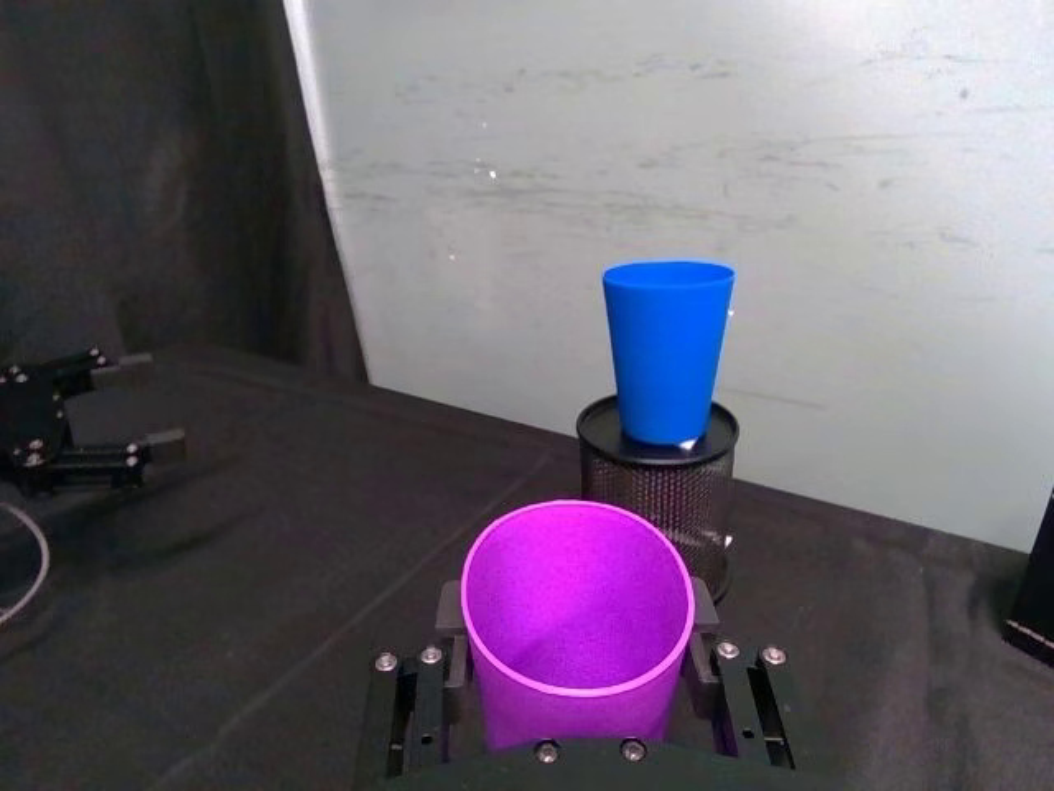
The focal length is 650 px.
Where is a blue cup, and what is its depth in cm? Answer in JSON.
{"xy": [667, 305], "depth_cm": 28.8}
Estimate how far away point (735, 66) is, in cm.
61.5
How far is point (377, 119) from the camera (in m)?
0.91
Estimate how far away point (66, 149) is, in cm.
72.3
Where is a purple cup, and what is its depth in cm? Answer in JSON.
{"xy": [577, 592], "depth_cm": 17.2}
